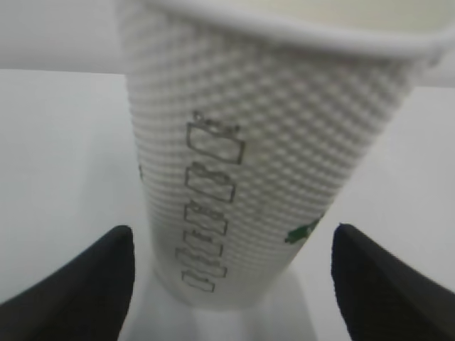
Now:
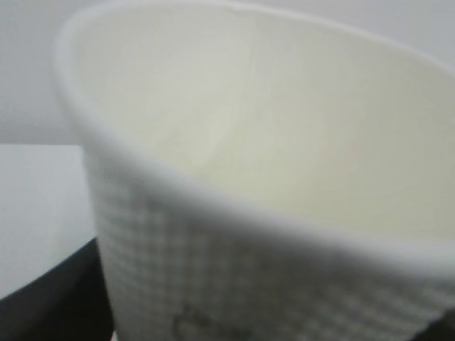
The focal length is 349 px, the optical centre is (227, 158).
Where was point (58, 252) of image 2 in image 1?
[102, 154]
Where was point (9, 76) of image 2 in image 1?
[49, 9]
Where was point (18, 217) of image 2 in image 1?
[66, 128]
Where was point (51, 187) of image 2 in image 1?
[91, 107]
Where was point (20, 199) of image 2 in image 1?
[67, 115]
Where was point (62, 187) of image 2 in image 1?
[100, 108]
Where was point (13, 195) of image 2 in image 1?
[60, 112]
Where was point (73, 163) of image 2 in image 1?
[108, 89]
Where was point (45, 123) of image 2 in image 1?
[80, 56]
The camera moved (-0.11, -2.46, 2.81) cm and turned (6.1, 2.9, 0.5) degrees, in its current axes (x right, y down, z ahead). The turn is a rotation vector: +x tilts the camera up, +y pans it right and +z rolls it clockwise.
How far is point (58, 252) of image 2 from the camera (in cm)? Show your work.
Same point in image 1: (102, 154)
Lens distortion: small
Without the rotation = (102, 154) rotated by (-6.1, -2.9, -0.5) degrees = (81, 193)
Shift in y = 193 − 252 = -59 px
Pixels from centre = 193 − 158 = 35 px
Depth = (focal length × move down − pixels from centre × move ahead) ÷ shift = (349 × (-2.46) − 35 × 2.81) ÷ (-59) = (-858.54 − 98.35) ÷ (-59) = -956.89 ÷ (-59) = 16.2 cm
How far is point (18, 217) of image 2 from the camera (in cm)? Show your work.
Same point in image 1: (66, 128)
Lens distortion: small
Without the rotation = (66, 128) rotated by (-6.1, -2.9, -0.5) degrees = (45, 166)
Shift in y = 166 − 217 = -51 px
Pixels from centre = 166 − 158 = 8 px
Depth = (focal length × move down − pixels from centre × move ahead) ÷ shift = (349 × (-2.46) − 8 × 2.81) ÷ (-51) = (-858.54 − 22.48) ÷ (-51) = -881.02 ÷ (-51) = 17.3 cm
